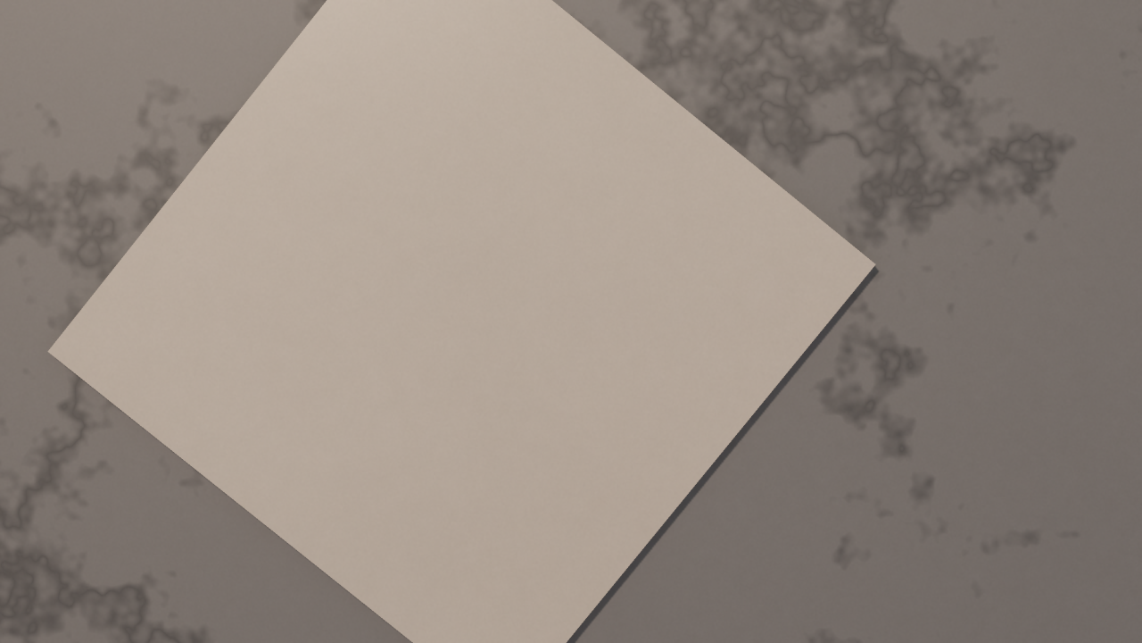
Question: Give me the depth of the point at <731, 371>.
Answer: About 396 mm from the camera.

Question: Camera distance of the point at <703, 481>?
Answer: I'd estimate 401 mm.

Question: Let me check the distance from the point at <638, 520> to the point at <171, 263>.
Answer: I'd say 99 mm.

